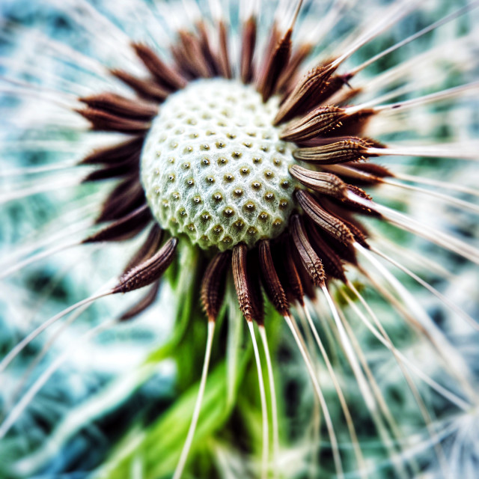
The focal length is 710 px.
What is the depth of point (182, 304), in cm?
3.4
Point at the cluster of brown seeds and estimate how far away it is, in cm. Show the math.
Position in the image: (304, 201)
Edges: (82, 109), (365, 230)
Apparent size = sqrt((365 - 82)**2 + (230 - 109)**2) = 308 px
Physical size ~ 1.4 cm
Depth = focal length * physical size / apparent size = 710 * 1.4 / 308 = 3.2 cm
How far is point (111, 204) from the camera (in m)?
0.034
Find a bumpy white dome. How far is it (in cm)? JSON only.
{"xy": [218, 165], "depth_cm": 3.0}
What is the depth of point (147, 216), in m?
0.033
